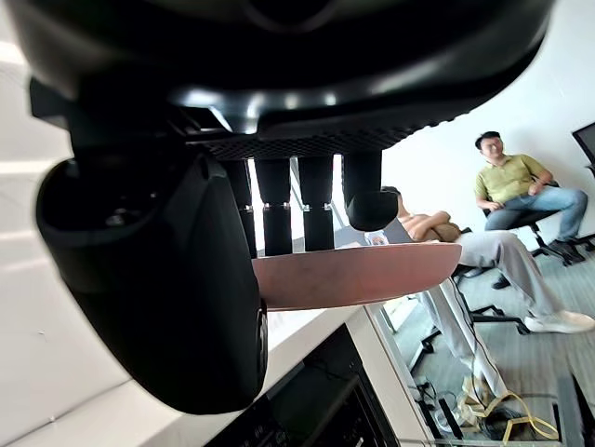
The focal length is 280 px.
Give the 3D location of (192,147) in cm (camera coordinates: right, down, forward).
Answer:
(-2.2, -1.6, 5.5)

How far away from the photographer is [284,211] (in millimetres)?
143

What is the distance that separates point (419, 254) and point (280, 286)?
5.9 cm

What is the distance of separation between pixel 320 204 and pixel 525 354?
5.707ft

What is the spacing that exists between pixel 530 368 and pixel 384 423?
44.35 inches

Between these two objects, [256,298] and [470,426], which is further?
[470,426]

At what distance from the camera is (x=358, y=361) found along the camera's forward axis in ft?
1.873

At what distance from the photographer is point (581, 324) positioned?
136.4 centimetres

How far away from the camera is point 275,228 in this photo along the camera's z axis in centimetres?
14.3

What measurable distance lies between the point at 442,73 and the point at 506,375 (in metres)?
1.673

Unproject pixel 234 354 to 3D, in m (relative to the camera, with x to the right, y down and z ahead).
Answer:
(-0.016, 0.029, 0.065)

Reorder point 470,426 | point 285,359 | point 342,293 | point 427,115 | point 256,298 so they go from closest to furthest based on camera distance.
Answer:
point 427,115 → point 256,298 → point 342,293 → point 285,359 → point 470,426

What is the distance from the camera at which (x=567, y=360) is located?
47.07 inches

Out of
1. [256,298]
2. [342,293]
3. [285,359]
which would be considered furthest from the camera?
[285,359]

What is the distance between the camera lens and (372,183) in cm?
11.2

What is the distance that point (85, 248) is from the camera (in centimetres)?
4.2

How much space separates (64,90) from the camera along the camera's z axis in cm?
4.4

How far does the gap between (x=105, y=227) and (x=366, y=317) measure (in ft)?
2.130

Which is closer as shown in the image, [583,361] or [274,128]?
[274,128]

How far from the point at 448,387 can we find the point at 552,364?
0.455m

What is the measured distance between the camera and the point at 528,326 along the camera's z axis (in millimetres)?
1509

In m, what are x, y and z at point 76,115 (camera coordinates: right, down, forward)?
(-0.038, -0.019, 0.046)

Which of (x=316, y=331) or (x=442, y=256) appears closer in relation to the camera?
(x=442, y=256)
